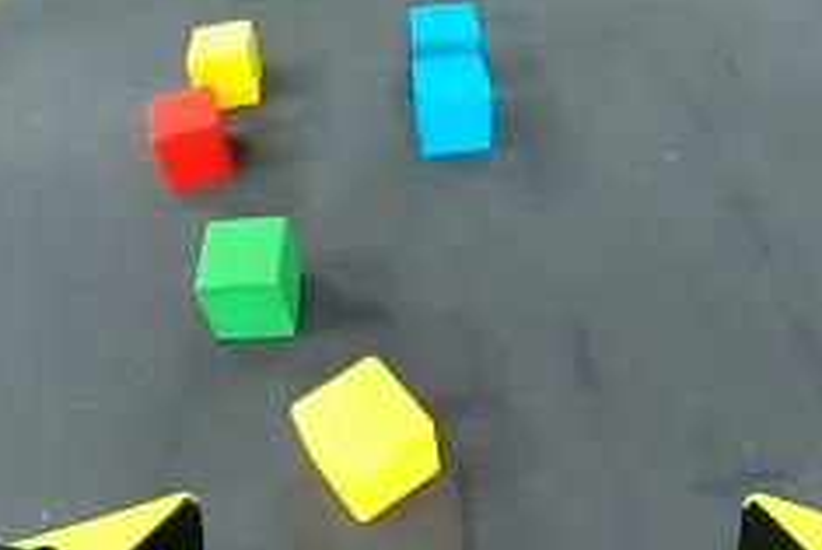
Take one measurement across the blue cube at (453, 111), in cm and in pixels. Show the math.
Physical size ≈ 4.0 cm
Opposite edges: (449, 59), (458, 153)
Size in pixels = √((458 − 449)² + (153 − 59)²) = 94 px
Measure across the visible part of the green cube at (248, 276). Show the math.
Physical size ≈ 4.1 cm
Opposite edges: (248, 218), (248, 338)
Size in pixels = 338 − 218 = 120 px
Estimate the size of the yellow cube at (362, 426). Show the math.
Physical size ≈ 3.9 cm
Opposite edges: (331, 378), (406, 492)
Size in pixels = √((406 − 331)² + (492 − 378)²) = 136 px
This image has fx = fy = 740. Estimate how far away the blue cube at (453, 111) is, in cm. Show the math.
Distance from the camera = focal length × physical size / size in pixels = 740 × 4.0 / 94 = 31.5 cm
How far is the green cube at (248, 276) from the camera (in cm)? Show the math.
Distance from the camera = focal length × physical size / size in pixels = 740 × 4.1 / 120 = 25.3 cm
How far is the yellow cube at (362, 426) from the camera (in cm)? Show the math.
Distance from the camera = focal length × physical size / size in pixels = 740 × 3.9 / 136 = 21.2 cm
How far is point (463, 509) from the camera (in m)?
0.21
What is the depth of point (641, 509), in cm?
20.9
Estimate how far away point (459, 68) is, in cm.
30.6
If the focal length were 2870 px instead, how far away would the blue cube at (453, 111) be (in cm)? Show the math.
Distance from the camera = focal length × physical size / size in pixels = 2870 × 4.0 / 94 = 122.1 cm
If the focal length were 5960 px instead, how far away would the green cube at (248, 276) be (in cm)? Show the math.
Distance from the camera = focal length × physical size / size in pixels = 5960 × 4.1 / 120 = 203.6 cm
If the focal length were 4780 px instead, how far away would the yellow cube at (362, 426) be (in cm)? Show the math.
Distance from the camera = focal length × physical size / size in pixels = 4780 × 3.9 / 136 = 137.1 cm
